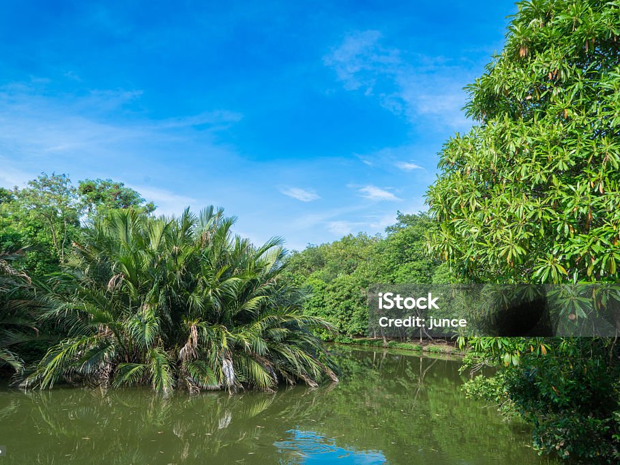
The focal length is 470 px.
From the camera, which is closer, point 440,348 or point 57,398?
point 57,398

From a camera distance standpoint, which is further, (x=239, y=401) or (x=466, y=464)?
(x=239, y=401)

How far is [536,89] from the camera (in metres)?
5.89

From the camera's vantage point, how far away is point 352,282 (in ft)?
89.4

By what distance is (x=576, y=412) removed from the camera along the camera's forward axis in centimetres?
558

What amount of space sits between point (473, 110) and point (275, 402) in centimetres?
732

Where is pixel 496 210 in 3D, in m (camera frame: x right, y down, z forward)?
(2.02, -0.24, 5.15)

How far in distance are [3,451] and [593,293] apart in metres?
7.59

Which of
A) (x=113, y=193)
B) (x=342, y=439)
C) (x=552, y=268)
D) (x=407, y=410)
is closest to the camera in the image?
(x=552, y=268)

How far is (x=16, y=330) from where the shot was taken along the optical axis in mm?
11542

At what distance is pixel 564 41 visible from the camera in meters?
5.64

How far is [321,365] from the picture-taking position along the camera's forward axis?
12.7 metres

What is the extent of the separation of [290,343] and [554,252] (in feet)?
28.6

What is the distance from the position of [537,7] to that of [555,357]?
4356 millimetres

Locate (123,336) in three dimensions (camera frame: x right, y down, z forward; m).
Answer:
(-4.53, 2.52, 11.31)

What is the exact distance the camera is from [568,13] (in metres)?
5.55

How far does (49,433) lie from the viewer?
738cm

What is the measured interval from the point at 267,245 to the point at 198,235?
1961 mm

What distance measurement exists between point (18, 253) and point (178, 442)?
712cm

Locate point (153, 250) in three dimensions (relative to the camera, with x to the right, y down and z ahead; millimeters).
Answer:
(-3875, 449, 11584)

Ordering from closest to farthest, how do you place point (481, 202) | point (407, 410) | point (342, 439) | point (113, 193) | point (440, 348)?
1. point (481, 202)
2. point (342, 439)
3. point (407, 410)
4. point (440, 348)
5. point (113, 193)

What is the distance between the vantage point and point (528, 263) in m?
5.43

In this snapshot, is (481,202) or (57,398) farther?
(57,398)
